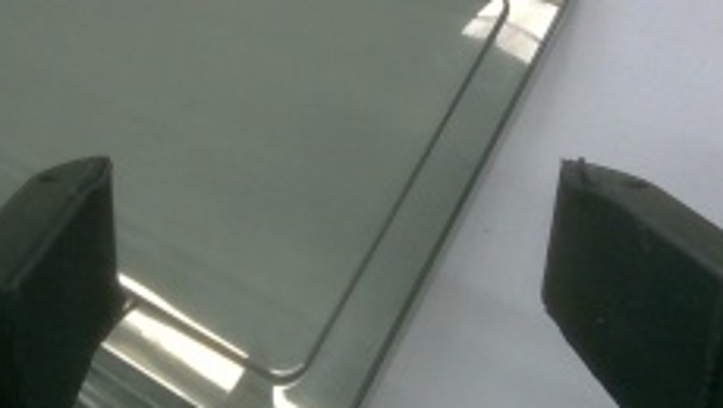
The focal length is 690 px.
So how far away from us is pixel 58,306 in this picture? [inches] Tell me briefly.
Depth: 3 inches.
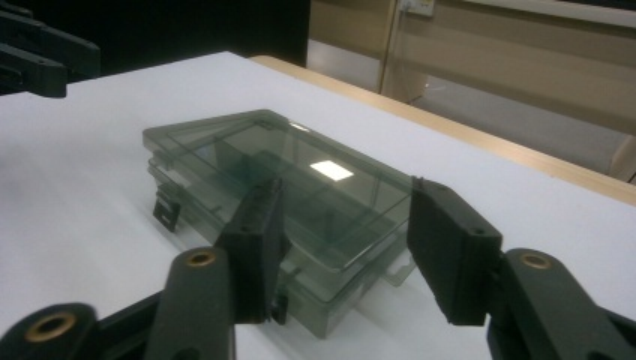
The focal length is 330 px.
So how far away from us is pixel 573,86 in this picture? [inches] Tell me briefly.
Depth: 52 inches.
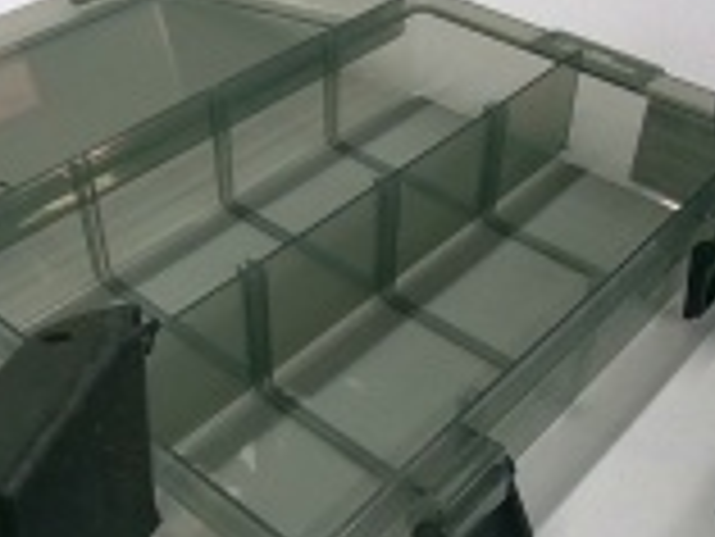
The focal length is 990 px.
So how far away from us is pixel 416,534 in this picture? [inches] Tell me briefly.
Depth: 7 inches.
